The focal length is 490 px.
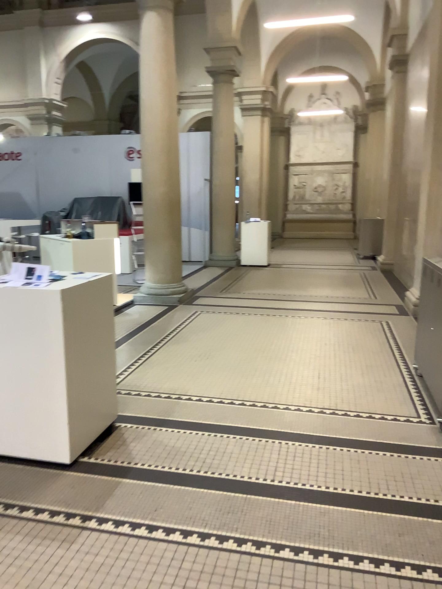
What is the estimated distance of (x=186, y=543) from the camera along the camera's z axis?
6.80ft

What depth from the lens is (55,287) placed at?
2.56 metres

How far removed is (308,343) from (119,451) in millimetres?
2560

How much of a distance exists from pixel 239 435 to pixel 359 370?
1541 millimetres

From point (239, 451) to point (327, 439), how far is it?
0.56m

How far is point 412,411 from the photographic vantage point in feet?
11.0

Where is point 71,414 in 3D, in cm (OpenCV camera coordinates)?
(-81, 68, 265)

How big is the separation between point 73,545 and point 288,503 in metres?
0.98

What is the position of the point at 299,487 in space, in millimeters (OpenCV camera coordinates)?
(401, 1011, 2475)

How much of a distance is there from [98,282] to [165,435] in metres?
1.03

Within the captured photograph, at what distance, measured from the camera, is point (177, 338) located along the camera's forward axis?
5.00 meters

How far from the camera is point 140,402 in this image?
3.51m

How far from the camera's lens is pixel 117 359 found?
172 inches

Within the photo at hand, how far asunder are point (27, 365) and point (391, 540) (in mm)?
1980

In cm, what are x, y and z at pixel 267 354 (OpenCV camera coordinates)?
(44, 62, 457)

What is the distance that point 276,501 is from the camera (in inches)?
93.0

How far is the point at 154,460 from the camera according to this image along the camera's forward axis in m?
2.73

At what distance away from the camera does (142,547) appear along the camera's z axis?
6.73 ft
